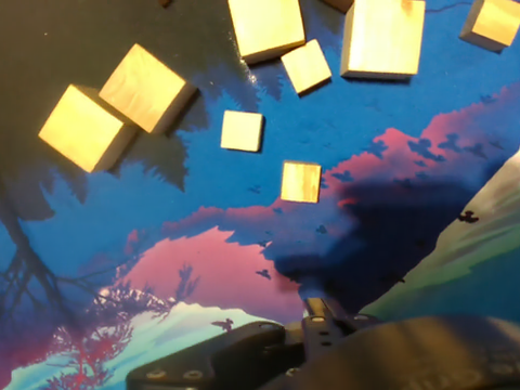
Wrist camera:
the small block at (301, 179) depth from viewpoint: 39 centimeters.
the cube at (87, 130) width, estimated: 6 centimeters.
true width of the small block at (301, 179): 3 centimeters.
